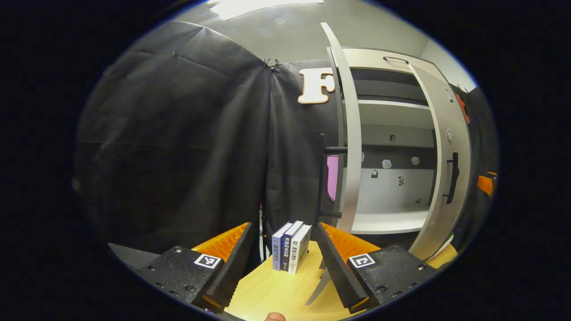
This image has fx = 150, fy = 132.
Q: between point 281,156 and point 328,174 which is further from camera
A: point 281,156
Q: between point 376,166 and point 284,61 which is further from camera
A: point 284,61
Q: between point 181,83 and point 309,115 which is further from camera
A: point 309,115
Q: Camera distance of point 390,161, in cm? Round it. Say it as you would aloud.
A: fifty-two centimetres
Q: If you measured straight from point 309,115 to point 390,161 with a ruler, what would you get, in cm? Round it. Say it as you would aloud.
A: fifty centimetres
